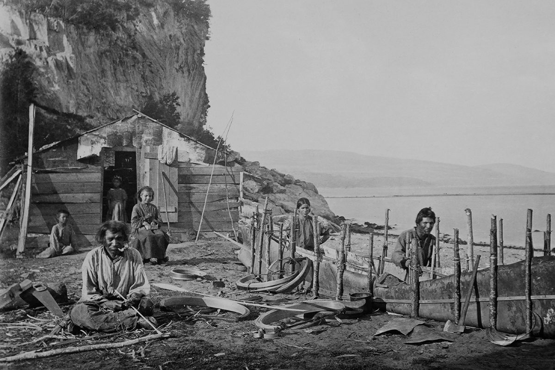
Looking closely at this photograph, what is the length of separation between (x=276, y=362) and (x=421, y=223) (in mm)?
2565

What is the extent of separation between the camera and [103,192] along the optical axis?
11211mm

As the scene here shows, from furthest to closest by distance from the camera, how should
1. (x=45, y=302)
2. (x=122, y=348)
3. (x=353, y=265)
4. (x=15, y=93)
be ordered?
(x=15, y=93) → (x=353, y=265) → (x=45, y=302) → (x=122, y=348)

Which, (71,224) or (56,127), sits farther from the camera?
(56,127)

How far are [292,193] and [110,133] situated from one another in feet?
36.2

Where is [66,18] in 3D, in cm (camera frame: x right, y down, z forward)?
(-736, -580, 1608)

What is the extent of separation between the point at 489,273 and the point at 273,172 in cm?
1732

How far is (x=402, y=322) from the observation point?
4.48 metres

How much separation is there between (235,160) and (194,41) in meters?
11.2

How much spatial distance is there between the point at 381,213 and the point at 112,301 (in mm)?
23244

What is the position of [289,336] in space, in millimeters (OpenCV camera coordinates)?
(117, 1445, 4414)

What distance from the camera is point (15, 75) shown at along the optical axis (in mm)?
14102

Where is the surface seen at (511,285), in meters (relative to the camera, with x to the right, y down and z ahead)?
(2.06, 0.89, 4.06)

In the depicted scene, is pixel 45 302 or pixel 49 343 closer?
pixel 49 343

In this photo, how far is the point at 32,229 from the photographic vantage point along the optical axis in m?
9.45

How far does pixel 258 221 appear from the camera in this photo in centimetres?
768

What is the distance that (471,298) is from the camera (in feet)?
14.4

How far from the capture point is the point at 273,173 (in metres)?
21.3

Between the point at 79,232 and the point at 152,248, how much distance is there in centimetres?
312

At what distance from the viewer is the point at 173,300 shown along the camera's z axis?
197 inches

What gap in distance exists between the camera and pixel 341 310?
15.9ft

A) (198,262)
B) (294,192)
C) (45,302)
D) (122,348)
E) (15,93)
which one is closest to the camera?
(122,348)

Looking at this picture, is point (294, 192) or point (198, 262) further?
point (294, 192)
